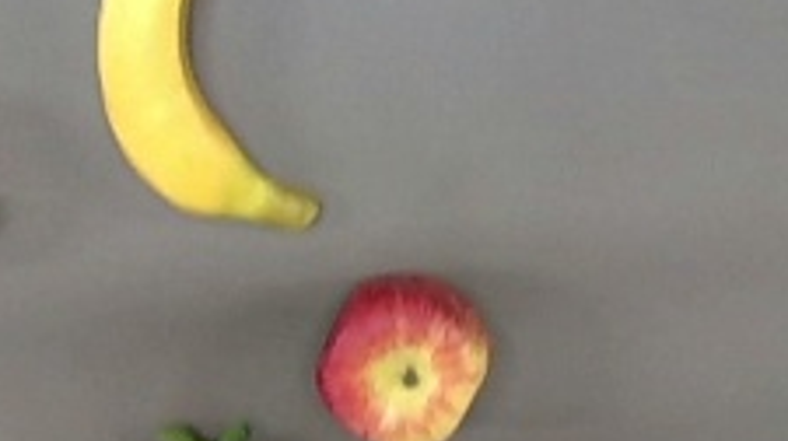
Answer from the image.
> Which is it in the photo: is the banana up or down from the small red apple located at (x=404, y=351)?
up
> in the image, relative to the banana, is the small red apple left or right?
right
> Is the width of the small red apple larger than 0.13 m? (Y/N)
N.
